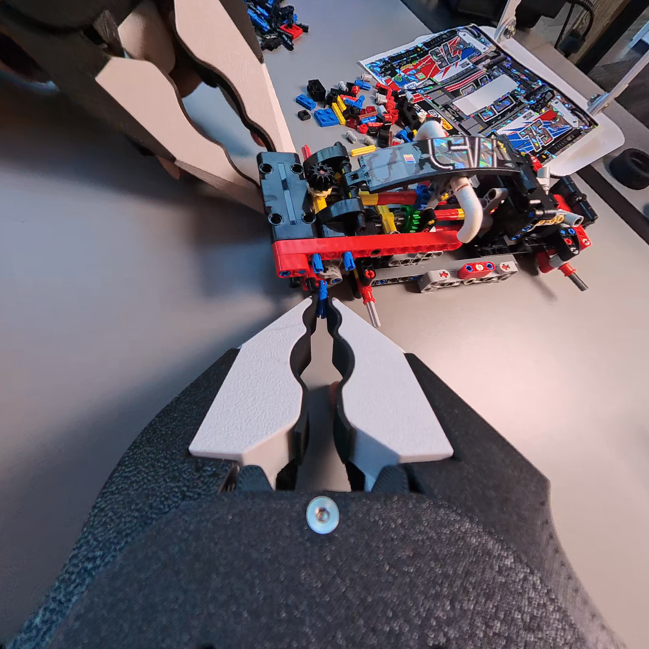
Q: distance between the surface at 206,69 and the surface at 166,136?
38 millimetres
Find the depth of the surface at 206,69.
136 millimetres
the surface at 166,136 further than 300 millimetres from cam
no
Distance of the surface at 313,447 from the lens?
141 millimetres
Which is closest to the camera between the surface at 396,500 and the surface at 103,252?
the surface at 396,500
Could you estimate how far the surface at 198,89 is from the camera?
222 millimetres
How far away does the surface at 583,200 sit from the point where this was shot?
197 millimetres
